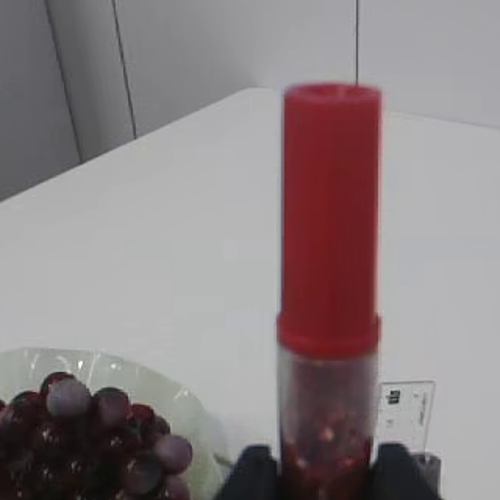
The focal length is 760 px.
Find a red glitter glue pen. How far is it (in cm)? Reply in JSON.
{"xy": [328, 321], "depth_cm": 9.4}
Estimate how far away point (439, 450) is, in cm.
46.3
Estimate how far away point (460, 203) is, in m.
0.736
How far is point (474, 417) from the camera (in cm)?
48.6
